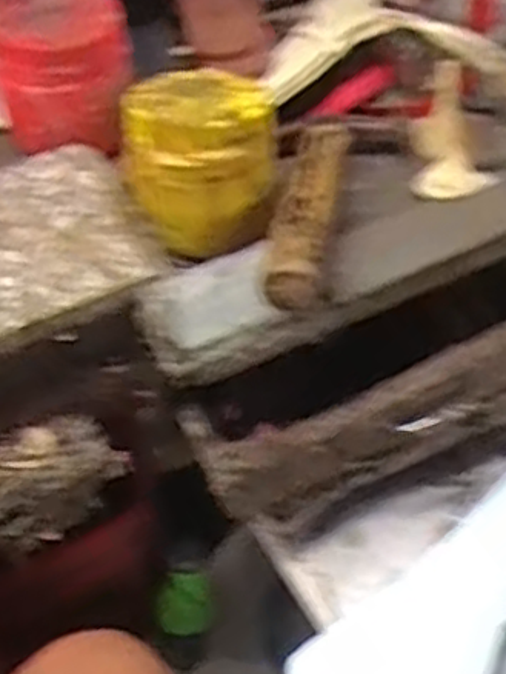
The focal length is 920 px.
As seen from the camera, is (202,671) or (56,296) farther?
(202,671)

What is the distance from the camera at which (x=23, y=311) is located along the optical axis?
59.1 centimetres

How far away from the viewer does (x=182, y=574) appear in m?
0.79

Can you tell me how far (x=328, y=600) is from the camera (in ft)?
2.06

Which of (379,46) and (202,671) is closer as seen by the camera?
(379,46)

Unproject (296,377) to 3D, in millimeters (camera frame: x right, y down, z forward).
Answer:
(33, 32, 715)

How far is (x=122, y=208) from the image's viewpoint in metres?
0.65

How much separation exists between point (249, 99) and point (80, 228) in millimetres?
140

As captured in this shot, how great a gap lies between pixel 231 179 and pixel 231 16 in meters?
0.27

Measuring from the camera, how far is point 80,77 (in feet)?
2.22

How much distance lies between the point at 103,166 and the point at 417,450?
0.32m

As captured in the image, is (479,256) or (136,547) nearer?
(479,256)

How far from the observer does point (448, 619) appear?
580mm

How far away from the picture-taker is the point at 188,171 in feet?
1.95

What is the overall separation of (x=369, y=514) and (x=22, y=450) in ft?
0.84

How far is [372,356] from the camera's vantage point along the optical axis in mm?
743

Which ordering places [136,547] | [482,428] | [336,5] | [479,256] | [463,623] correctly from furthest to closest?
[136,547], [336,5], [482,428], [479,256], [463,623]

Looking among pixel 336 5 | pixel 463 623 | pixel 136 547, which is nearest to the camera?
pixel 463 623

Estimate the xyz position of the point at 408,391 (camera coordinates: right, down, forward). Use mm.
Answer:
(107, 38, 637)

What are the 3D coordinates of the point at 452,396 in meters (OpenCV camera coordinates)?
(0.141, 0.042, 0.647)

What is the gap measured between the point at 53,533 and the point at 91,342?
0.462 ft

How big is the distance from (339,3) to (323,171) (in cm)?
23.4

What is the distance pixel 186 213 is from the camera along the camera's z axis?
0.61 metres
